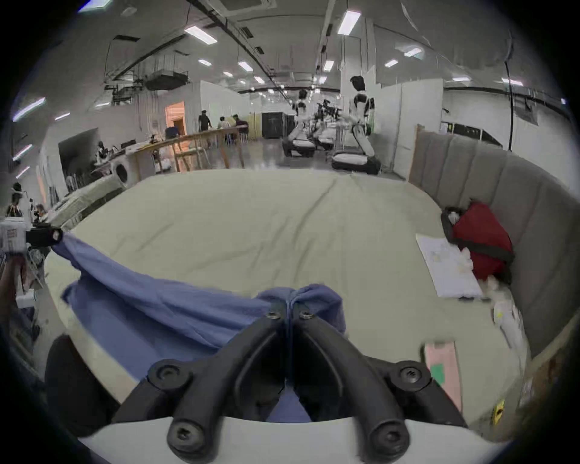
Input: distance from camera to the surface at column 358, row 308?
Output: 25 centimeters
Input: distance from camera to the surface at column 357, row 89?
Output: 169 centimeters
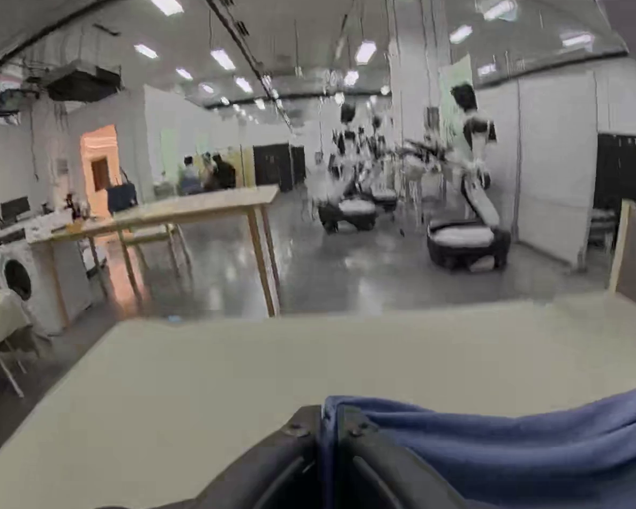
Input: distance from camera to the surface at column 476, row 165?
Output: 206 centimeters
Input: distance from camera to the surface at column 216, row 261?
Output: 322 centimeters
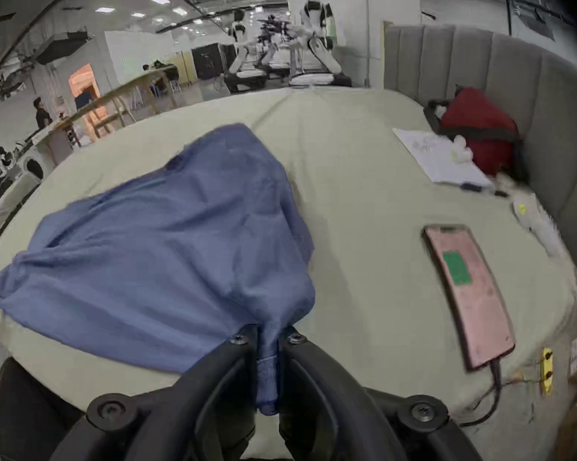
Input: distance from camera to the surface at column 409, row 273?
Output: 19 centimeters
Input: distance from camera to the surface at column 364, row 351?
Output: 15 centimeters
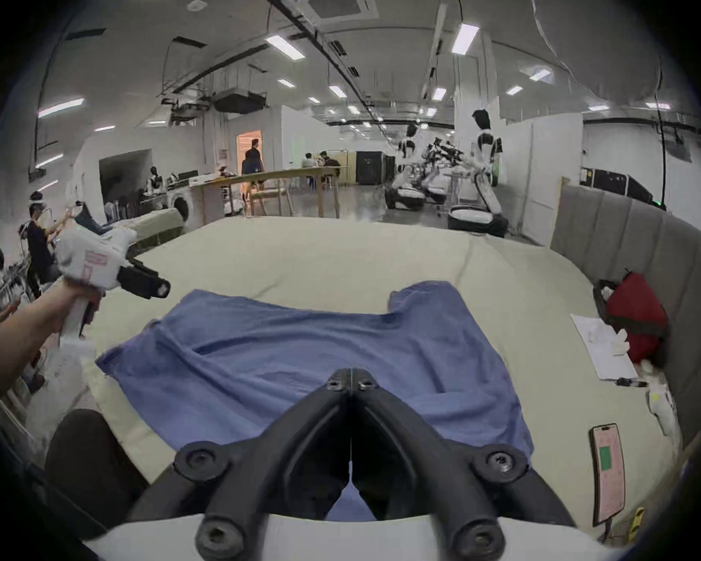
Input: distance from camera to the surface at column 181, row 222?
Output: 169 centimeters
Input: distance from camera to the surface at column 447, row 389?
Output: 24 centimeters
